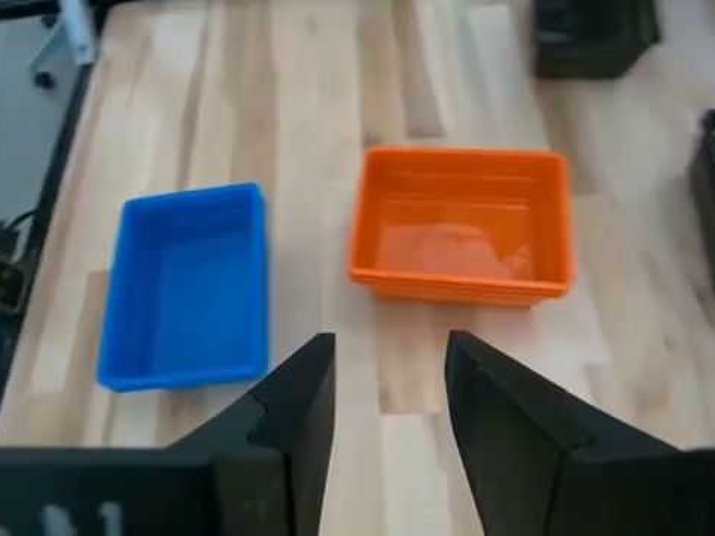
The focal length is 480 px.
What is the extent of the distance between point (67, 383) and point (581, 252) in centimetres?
45.0

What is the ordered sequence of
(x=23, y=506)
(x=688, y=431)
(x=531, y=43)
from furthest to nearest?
(x=531, y=43) > (x=688, y=431) > (x=23, y=506)

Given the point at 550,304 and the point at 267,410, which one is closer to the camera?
the point at 267,410

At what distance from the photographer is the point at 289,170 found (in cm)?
47.8

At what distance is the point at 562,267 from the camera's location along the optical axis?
0.34 metres

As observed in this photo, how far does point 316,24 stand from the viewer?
1.903ft

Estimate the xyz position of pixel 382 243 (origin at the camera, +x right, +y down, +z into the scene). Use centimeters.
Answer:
(2.1, -2.1, 42.3)

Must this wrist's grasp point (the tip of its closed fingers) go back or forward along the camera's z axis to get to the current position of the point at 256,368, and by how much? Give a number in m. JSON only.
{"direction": "forward", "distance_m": 0.223}

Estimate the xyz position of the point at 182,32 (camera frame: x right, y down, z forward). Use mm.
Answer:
(-224, -302, 603)

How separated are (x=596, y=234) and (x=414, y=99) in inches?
8.93

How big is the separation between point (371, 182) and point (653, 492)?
1.198 feet

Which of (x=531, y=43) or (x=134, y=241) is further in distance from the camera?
(x=531, y=43)

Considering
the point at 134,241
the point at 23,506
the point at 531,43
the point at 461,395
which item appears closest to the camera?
the point at 23,506

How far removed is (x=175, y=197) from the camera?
1.293 ft

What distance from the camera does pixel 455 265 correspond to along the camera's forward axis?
0.41 meters

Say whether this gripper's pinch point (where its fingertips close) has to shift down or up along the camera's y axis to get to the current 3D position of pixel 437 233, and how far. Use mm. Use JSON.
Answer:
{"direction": "up", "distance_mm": 50}

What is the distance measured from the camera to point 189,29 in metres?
0.60

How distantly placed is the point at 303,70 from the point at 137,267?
0.30 metres

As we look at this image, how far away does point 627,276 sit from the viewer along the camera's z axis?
394 millimetres

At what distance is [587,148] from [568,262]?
184 millimetres

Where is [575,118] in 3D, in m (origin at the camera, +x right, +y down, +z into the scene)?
(0.213, -0.146, 0.473)

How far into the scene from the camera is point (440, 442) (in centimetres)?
35.1

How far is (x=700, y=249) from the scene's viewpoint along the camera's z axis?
1.307 ft

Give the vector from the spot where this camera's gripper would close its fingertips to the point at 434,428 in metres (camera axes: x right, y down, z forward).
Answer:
(0.049, 0.100, 0.246)

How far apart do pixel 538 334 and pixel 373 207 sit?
167 millimetres

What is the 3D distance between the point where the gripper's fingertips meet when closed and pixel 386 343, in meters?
0.28
